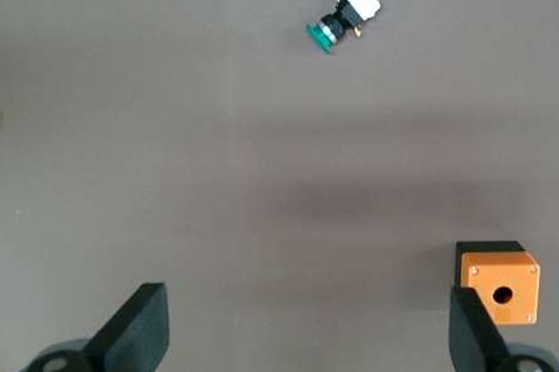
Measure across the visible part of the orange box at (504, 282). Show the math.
Actual size ≈ 8.7 cm
Endpoints: (456, 282), (538, 282)
Size in the image = 538 - 456 = 82 px
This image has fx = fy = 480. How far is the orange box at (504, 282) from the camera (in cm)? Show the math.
Depth = focal length · actual size / size in the image = 480 · 8.7 / 82 = 50.9 cm
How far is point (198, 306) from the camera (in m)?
0.592
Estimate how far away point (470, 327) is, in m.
0.123
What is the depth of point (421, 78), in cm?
53.8
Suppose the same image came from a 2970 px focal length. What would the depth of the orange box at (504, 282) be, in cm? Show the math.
Depth = focal length · actual size / size in the image = 2970 · 8.7 / 82 = 315.1 cm
